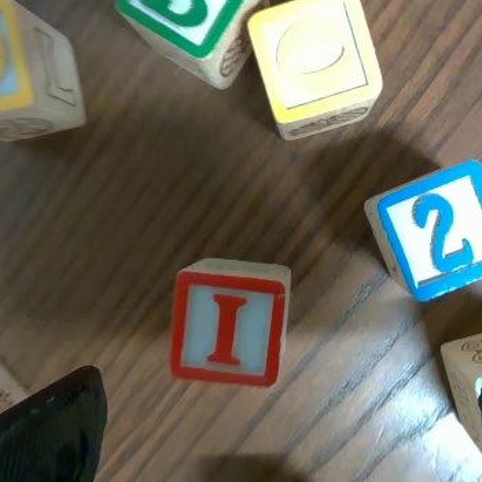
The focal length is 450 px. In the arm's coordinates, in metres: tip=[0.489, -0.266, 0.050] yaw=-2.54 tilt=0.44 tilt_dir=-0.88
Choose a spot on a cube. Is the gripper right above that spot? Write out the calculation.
Cube: at (232, 291)
Where the gripper would land: (289, 357)
Gap right in the picture ≈ -0.015 m
Gap up in the picture ≈ 0.019 m
Picture right, in the arm's axes = (cos(yaw), sin(yaw)) = (cos(-2.54), sin(-2.54)) = (-0.824, -0.566)
Picture up, in the arm's axes = (-sin(yaw), cos(yaw)) = (0.566, -0.824)
Move = gap right × picture right + gap up × picture up = -0.015 × (-0.824, -0.566) + 0.019 × (0.566, -0.824) = (0.023, -0.007) m
New position = tip + move = (0.489, -0.266) + (0.023, -0.007) = (0.512, -0.273) m
Length of the move = √(0.023² + (-0.007)²) = 0.024 m
Lined up (within 0.02 m)? 0.024 ≥ 0.02, so no
